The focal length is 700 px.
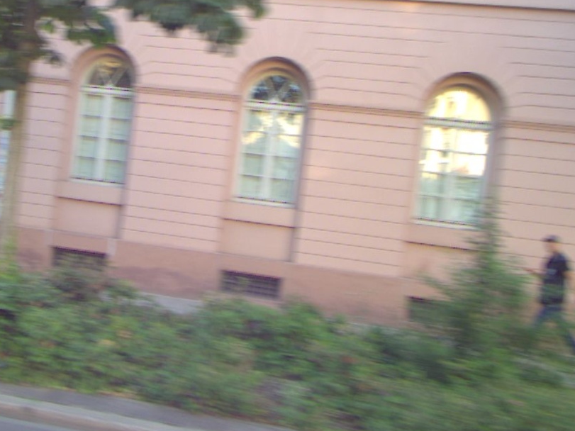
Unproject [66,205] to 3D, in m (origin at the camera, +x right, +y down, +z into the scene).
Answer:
(-4.04, -0.17, 12.38)

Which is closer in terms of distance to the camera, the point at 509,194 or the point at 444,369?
the point at 444,369

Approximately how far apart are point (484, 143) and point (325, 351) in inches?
274

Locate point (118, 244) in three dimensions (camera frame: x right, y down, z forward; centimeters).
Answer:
(-298, 48, 1197)

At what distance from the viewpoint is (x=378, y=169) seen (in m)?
12.0

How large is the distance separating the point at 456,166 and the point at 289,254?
311 centimetres

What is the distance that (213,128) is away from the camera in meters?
12.1

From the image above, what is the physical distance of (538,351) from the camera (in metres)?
8.00

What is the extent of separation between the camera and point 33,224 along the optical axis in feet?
39.8

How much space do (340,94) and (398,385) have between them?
6.19 metres

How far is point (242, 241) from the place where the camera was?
40.4 feet

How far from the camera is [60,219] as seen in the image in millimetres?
12348

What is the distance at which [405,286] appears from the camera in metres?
11.9

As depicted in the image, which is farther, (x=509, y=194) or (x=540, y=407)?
(x=509, y=194)

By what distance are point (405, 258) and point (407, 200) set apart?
942 millimetres

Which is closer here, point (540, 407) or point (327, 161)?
point (540, 407)

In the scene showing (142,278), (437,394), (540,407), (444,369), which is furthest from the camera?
(142,278)

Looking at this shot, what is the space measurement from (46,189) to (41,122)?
46.3 inches

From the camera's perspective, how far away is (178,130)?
12.1 meters

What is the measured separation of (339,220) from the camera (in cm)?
1202

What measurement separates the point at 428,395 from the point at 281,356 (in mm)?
1502

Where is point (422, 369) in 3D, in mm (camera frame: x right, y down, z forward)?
(1407, 1585, 7807)

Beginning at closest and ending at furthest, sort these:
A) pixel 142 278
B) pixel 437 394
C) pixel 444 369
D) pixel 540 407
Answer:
pixel 540 407, pixel 437 394, pixel 444 369, pixel 142 278
